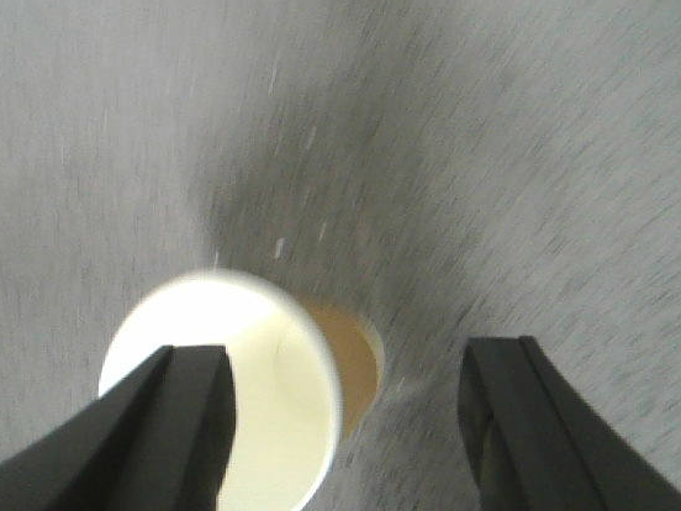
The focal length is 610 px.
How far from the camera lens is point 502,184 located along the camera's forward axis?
1.039 ft

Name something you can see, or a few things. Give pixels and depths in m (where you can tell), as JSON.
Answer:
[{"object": "cup", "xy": [275, 415]}, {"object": "grey speckled counter", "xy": [517, 143], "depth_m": 0.316}]

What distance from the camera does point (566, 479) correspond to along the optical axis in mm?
77

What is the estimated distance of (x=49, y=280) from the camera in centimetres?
40.1

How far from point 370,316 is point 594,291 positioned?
0.11m

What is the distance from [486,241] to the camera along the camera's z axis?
1.038ft

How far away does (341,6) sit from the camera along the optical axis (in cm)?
35.5

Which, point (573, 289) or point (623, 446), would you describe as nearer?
point (623, 446)

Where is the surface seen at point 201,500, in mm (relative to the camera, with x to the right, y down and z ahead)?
(-20, 35, 89)

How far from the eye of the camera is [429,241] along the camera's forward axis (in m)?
0.33

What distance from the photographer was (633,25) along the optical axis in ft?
1.00

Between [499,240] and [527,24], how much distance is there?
0.385 feet

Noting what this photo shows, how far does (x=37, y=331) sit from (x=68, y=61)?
183 millimetres

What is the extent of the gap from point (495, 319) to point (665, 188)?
0.10 metres

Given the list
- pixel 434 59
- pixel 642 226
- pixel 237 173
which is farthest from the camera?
pixel 237 173

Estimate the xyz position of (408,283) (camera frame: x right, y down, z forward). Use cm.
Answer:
(3.7, 1.5, 32.6)

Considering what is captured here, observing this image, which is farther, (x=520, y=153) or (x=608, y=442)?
(x=520, y=153)

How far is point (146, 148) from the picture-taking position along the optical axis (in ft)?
1.27
